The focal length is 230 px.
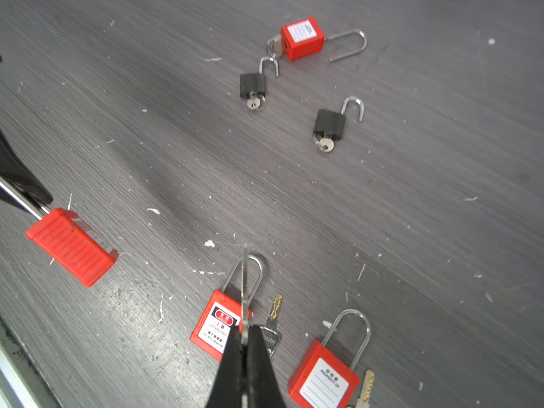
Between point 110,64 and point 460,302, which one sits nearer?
point 460,302

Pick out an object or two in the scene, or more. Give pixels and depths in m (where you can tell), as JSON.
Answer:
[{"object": "loose key", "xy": [272, 325], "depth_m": 0.215}, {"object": "held padlock", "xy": [71, 245], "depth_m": 0.121}, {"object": "shut red padlock", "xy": [219, 326], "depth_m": 0.195}, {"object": "silver key", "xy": [244, 293]}]

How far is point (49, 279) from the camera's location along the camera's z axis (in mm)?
219

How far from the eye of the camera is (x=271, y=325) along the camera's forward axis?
0.215 m

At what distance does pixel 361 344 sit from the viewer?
21.4cm

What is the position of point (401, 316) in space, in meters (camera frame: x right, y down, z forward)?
(0.116, 0.096, 0.225)

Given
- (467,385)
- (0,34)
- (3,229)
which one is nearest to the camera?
(467,385)

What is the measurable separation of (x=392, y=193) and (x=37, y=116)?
46.4 cm

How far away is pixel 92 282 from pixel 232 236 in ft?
0.433

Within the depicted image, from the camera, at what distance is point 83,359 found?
0.199m

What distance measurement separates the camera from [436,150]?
279 millimetres

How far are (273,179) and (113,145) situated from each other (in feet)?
0.683

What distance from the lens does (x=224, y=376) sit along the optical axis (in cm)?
6.4

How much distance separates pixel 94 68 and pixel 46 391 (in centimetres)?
37.8

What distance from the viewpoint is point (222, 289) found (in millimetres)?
214

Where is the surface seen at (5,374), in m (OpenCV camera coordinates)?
(-0.262, 0.158, 0.192)

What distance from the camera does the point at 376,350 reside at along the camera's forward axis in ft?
0.705

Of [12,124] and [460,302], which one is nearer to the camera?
[460,302]
